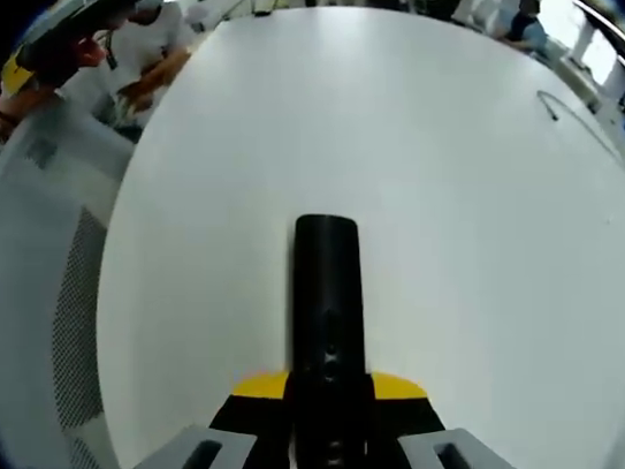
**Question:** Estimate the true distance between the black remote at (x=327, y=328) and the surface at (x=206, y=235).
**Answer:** 0.105 meters

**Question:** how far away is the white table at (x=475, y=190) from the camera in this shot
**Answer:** 0.162 meters

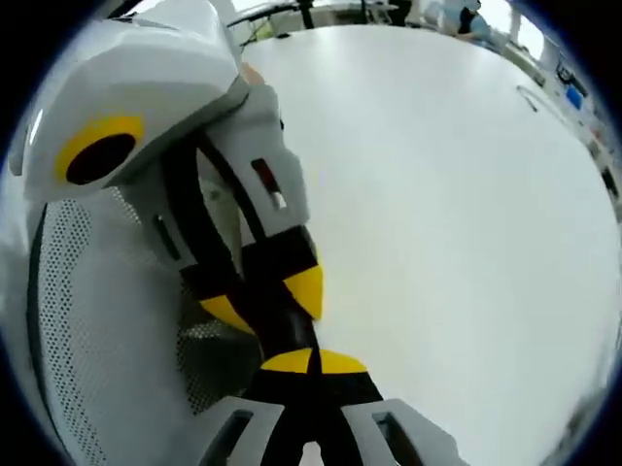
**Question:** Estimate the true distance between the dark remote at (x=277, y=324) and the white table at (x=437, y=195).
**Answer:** 0.158 meters

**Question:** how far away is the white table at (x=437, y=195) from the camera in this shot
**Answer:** 0.147 meters

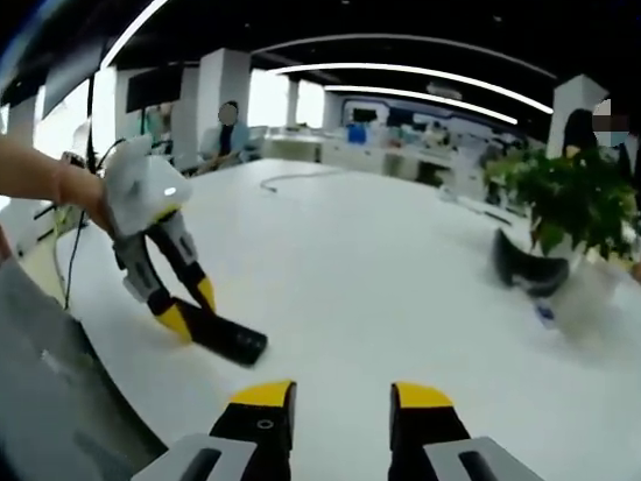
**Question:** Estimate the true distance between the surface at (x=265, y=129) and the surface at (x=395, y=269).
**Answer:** 2.710 meters

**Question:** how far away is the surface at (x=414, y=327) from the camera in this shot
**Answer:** 0.270 meters

